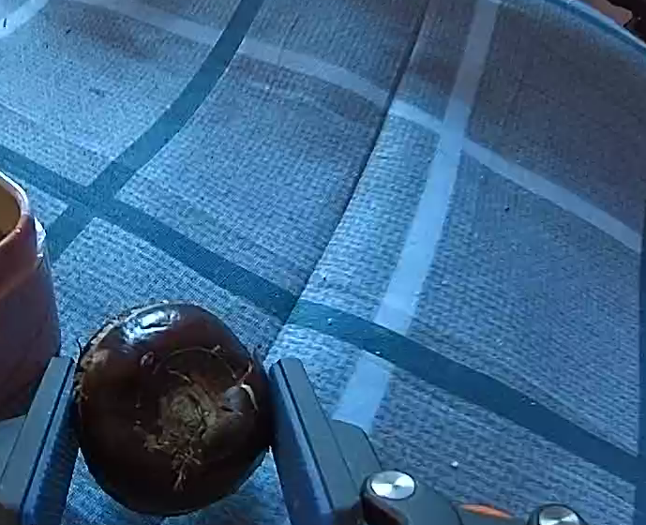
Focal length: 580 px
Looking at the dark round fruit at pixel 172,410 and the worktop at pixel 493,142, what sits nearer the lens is the dark round fruit.
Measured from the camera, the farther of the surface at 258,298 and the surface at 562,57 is the surface at 562,57.
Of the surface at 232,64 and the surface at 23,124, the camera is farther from the surface at 232,64.
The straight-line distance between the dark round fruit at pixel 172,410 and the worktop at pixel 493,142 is 185 mm.
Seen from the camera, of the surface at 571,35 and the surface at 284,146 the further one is the surface at 571,35.
